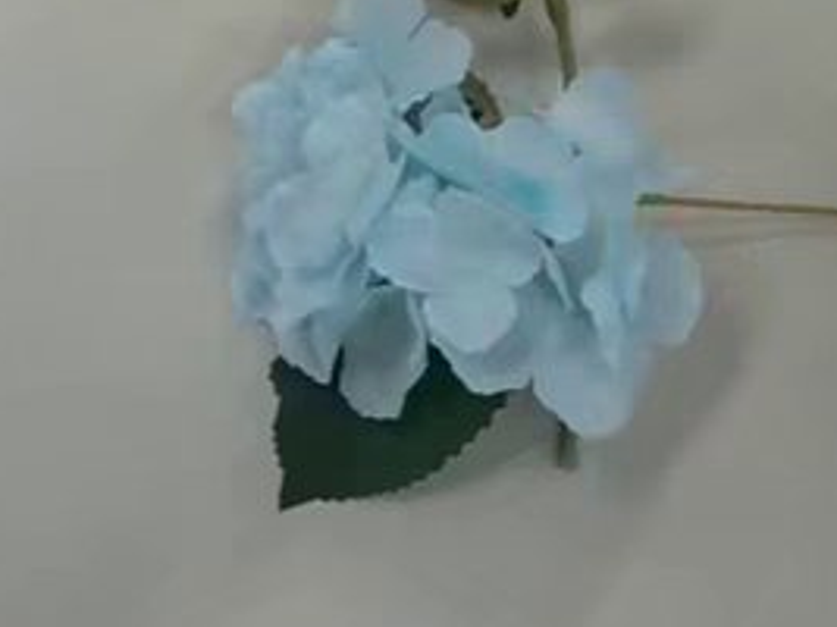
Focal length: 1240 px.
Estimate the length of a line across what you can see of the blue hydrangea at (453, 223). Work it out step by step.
Actual span ~ 16.0 cm
Edge pixels: (239, 104), (669, 344)
Span in pixels = sqrt((669 - 239)**2 + (344 - 104)**2) = 492 px
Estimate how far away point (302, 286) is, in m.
0.358
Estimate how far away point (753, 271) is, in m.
0.449
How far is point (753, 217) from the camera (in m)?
0.466
